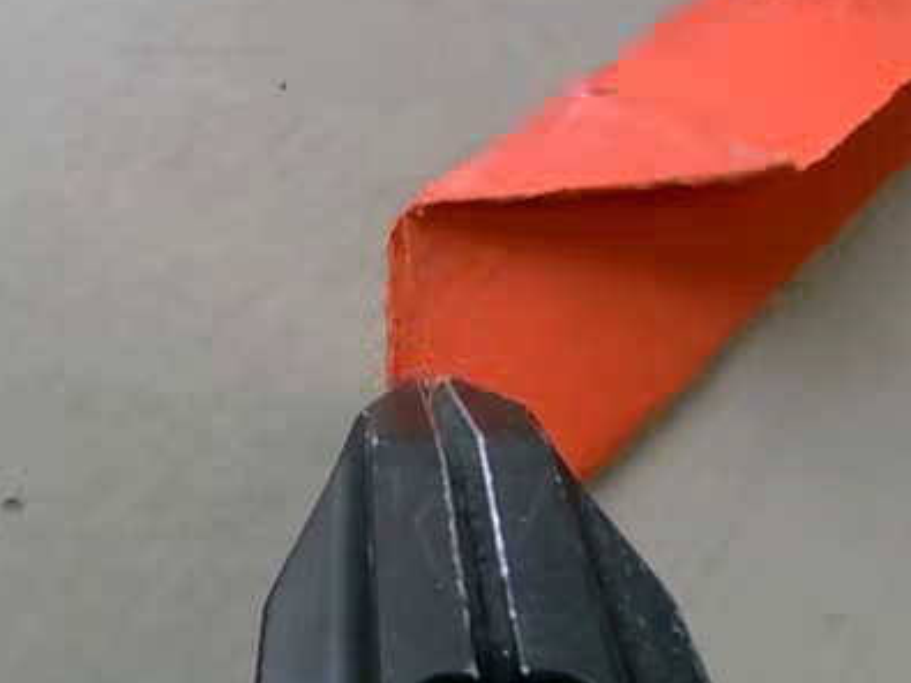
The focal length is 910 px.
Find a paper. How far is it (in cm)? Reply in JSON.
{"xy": [573, 273], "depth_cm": 11.6}
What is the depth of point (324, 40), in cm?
12.7
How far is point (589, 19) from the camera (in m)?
0.135
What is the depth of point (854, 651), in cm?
10.3
